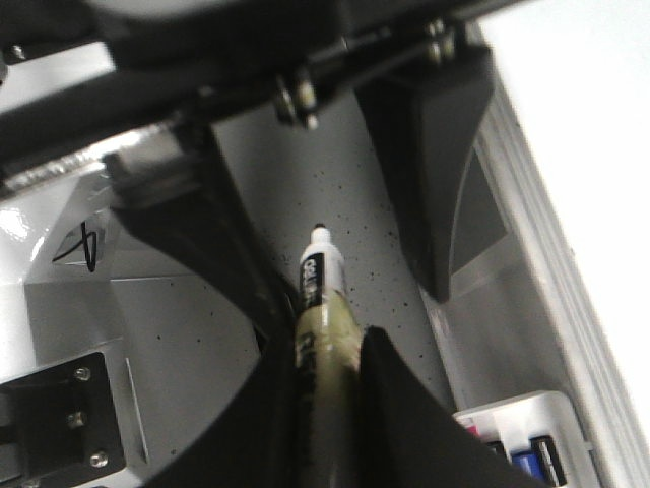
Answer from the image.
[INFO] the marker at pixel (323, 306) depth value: 4.4 in.
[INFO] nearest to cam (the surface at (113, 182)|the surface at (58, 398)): The surface at (113, 182).
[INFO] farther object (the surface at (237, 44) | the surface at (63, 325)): The surface at (63, 325).
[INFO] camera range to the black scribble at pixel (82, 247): 18.9 in.
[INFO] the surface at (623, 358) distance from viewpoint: 8.3 in.
